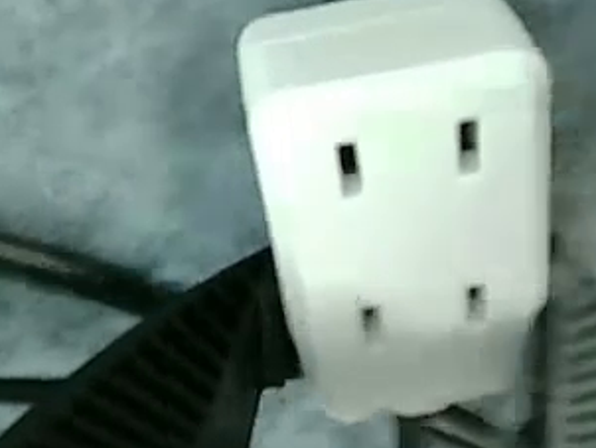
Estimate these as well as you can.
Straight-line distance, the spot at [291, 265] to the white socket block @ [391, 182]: 16 millimetres.
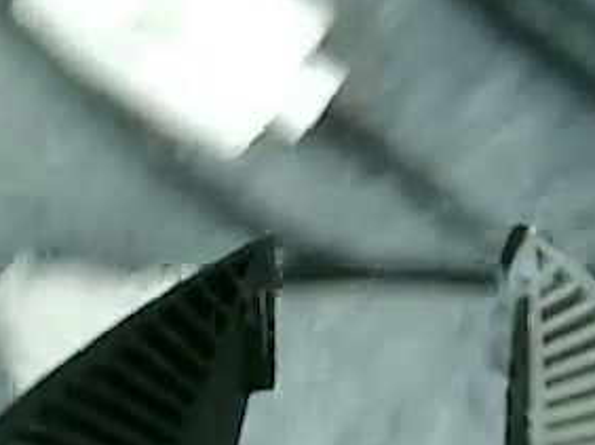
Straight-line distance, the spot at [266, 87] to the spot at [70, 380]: 89 millimetres.
